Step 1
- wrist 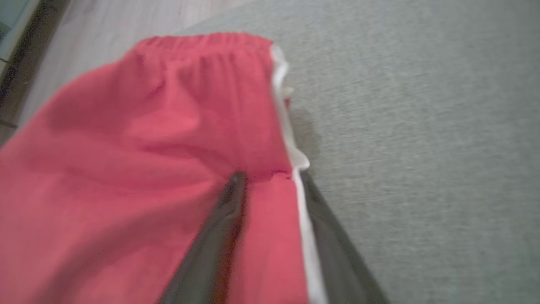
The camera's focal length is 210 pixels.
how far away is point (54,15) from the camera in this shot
Roughly 1.439m.
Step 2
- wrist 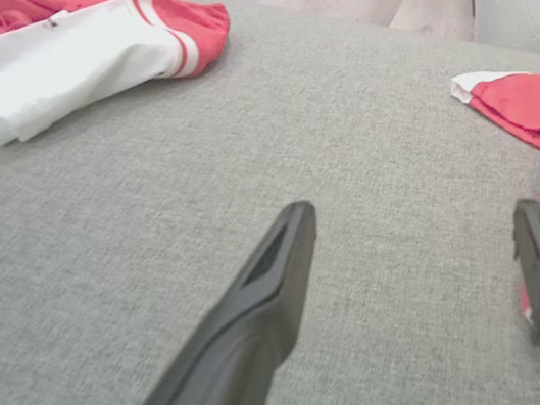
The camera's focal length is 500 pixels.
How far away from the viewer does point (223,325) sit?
It's about 0.079m away.
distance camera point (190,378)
Around 0.071m.
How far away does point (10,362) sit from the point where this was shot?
Point (10,362) sits about 0.194m away.
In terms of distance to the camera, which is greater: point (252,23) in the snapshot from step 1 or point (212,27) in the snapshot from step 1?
Probably point (212,27) in the snapshot from step 1.
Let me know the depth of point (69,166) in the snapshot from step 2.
0.266m.
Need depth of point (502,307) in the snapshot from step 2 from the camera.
It's about 0.185m away.
